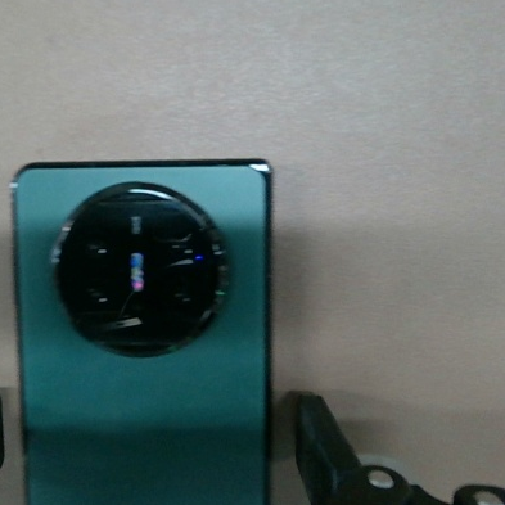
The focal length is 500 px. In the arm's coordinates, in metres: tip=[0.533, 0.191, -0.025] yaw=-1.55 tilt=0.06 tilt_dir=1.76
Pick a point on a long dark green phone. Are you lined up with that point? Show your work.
Long dark green phone: pixel (141, 420)
Where the gripper would land: (150, 407)
Error right in the picture ≈ 0.001 m
Error up in the picture ≈ 0.010 m, after correcting for the viewing angle (in raw pixels, the point is below the landing spot)
Picture right, in the arm's axes = (cos(yaw), sin(yaw)) = (cos(-1.55), sin(-1.55)) = (0.021, -1.000)
Picture up, in the arm's axes = (-sin(yaw), cos(yaw)) = (1.000, 0.021)
Move = error right × picture right + error up × picture up = 0.001 × (0.021, -1.000) + 0.010 × (1.000, 0.021) = (0.010, -0.001) m
Goal = tip + move = (0.533, 0.191) + (0.010, -0.001) = (0.543, 0.190) m
Distance to move = √(0.010² + (-0.001)²) = 0.010 m
Lined up (within 0.02 m)? 0.010 < 0.02, so yes
